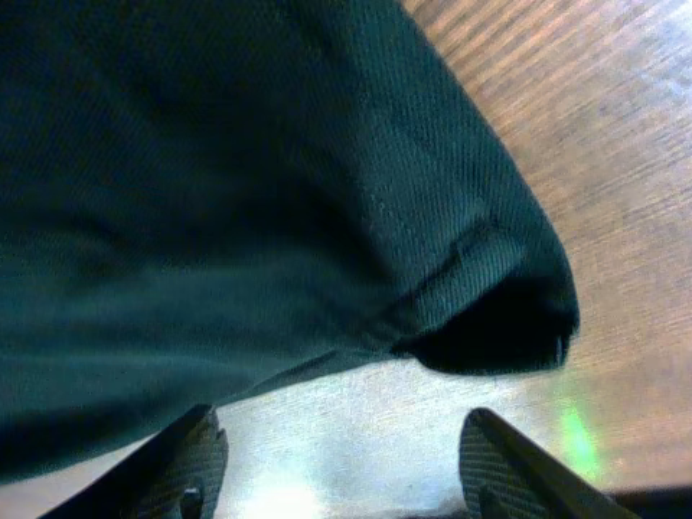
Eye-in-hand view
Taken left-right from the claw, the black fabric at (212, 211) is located 2.7 cm to the left.
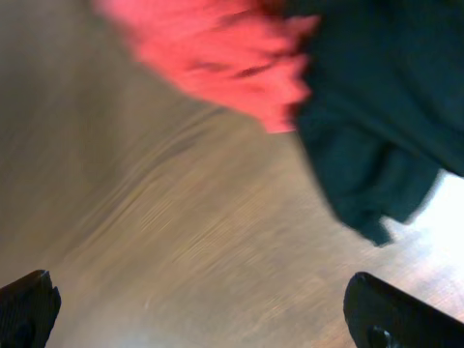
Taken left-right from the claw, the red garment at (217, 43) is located 1.2 cm to the right.
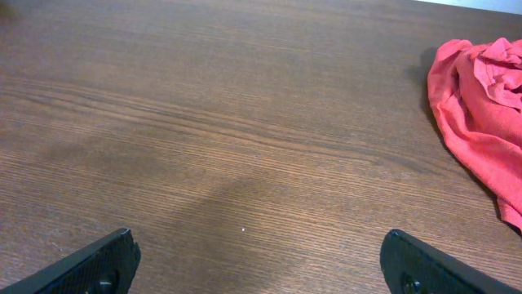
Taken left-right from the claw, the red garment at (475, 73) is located 22.3 cm to the right.
